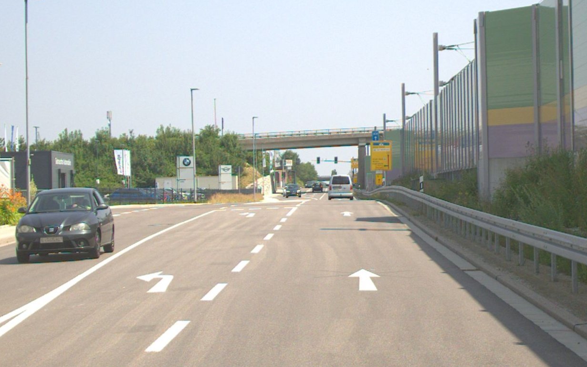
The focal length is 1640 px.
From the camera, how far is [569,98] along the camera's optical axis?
4979 centimetres

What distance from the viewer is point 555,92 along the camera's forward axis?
48.9 metres

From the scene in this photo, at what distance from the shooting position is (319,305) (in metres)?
19.7

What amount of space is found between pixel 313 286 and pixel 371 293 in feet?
5.20

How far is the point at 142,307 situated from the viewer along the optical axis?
20.0 metres

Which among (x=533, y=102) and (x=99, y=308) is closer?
(x=99, y=308)

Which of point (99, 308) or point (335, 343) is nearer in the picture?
point (335, 343)

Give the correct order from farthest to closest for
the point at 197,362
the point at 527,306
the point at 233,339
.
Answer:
the point at 527,306, the point at 233,339, the point at 197,362

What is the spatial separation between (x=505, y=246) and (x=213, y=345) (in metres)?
17.6

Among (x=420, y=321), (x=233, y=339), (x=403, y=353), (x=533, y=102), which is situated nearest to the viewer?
(x=403, y=353)

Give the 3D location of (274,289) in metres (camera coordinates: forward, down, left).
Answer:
(22.35, 1.44, 0.26)

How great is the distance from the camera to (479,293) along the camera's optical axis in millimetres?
21480

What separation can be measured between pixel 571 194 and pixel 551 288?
10701mm

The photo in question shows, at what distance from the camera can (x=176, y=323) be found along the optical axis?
17.5 meters

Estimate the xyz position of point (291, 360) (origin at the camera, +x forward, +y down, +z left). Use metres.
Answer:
(13.87, 1.49, 0.02)

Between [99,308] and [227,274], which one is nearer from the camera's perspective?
[99,308]

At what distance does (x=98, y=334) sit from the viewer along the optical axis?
54.1 feet

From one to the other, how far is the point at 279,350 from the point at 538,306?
5976mm

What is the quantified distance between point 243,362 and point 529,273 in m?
11.7

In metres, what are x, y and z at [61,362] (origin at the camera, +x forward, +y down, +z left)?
(13.99, 1.52, 1.97)

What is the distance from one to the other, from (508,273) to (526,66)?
25.6m

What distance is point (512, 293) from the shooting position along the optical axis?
21558 mm

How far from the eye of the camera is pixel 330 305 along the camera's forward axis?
19723 millimetres
